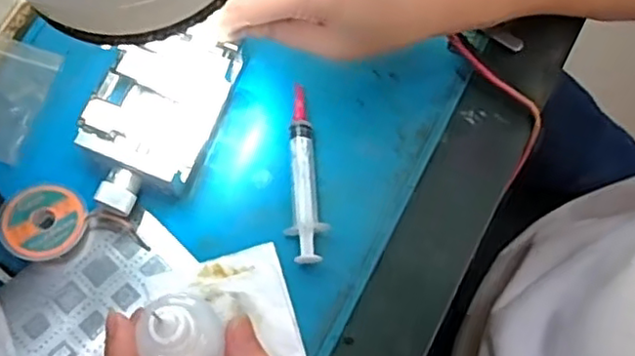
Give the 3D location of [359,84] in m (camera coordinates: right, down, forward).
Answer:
(0.025, -0.056, 0.381)

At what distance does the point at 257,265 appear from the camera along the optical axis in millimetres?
344

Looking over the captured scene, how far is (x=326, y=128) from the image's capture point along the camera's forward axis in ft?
1.211

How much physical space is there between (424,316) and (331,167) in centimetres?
9.7

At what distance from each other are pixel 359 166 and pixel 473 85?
0.278 feet

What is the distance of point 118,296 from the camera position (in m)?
0.334

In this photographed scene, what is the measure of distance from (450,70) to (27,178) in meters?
0.253

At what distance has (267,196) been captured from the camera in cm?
35.9

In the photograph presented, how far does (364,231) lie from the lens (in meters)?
0.354

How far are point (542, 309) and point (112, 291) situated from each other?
10.43 inches

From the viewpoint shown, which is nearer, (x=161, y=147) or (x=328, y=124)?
(x=161, y=147)

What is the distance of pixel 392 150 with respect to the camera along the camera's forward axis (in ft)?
1.211

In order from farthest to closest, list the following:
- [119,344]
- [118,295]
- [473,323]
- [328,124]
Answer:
[473,323]
[328,124]
[118,295]
[119,344]

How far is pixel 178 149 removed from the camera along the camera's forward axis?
1.103ft

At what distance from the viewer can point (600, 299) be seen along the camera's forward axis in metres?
0.374

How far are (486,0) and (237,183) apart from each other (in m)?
0.168

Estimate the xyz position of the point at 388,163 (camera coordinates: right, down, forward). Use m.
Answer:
(0.041, -0.008, 0.366)

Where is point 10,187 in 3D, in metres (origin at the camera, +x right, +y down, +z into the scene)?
(-0.172, 0.005, 0.353)

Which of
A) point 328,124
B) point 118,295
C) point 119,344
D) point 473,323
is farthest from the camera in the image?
point 473,323

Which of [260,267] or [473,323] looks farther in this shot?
[473,323]

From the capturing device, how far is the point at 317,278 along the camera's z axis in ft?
1.126

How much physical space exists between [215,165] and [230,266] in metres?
0.061
